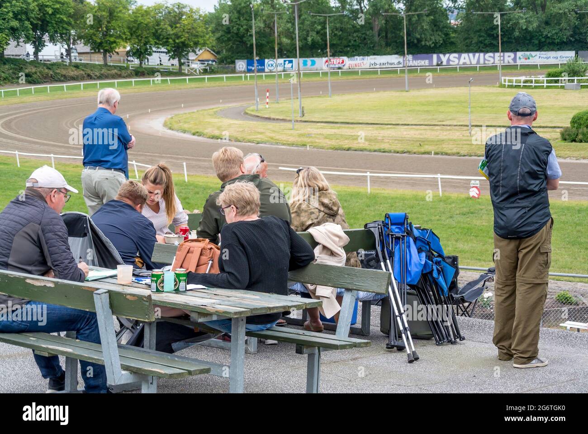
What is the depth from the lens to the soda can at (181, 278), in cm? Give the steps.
Opposite edges: (180, 268), (181, 291)
True span parallel to the image plane ≈ 15.3 cm
Apparent span = sqrt((181 - 180)^2 + (291 - 268)^2) = 23 px
Focal length ≈ 750 px
Distance = focal length * true span / apparent span = 750 * 15.3 / 23 = 498.9 cm
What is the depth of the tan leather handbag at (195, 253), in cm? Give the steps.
Opposite edges: (174, 256), (219, 256)
True span parallel to the image plane ≈ 31.7 cm
Apparent span = 219 - 174 = 45 px
Distance = focal length * true span / apparent span = 750 * 31.7 / 45 = 528.3 cm
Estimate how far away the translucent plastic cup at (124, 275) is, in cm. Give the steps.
Opposite edges: (124, 264), (124, 285)
True span parallel to the image plane ≈ 14.0 cm
Apparent span = 285 - 264 = 21 px
Distance = focal length * true span / apparent span = 750 * 14.0 / 21 = 500.0 cm
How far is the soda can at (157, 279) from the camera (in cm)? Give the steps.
Opposite edges: (157, 269), (157, 292)
True span parallel to the image plane ≈ 14.5 cm
Apparent span = 292 - 269 = 23 px
Distance = focal length * true span / apparent span = 750 * 14.5 / 23 = 472.8 cm
